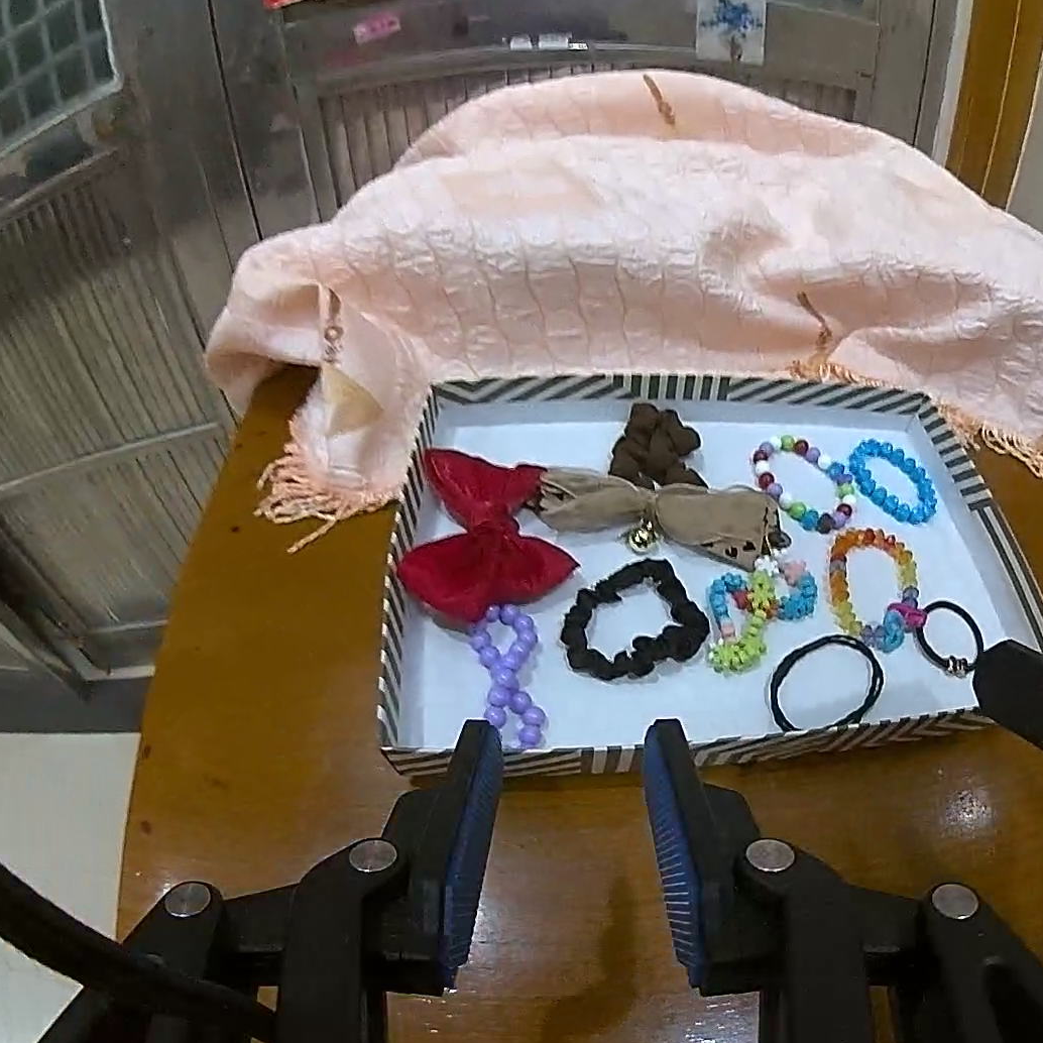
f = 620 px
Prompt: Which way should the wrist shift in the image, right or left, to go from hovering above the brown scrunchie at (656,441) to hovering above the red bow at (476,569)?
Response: left

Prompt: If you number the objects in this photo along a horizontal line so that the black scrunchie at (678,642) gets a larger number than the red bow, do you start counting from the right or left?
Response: left

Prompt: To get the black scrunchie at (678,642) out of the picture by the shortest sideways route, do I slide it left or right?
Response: right

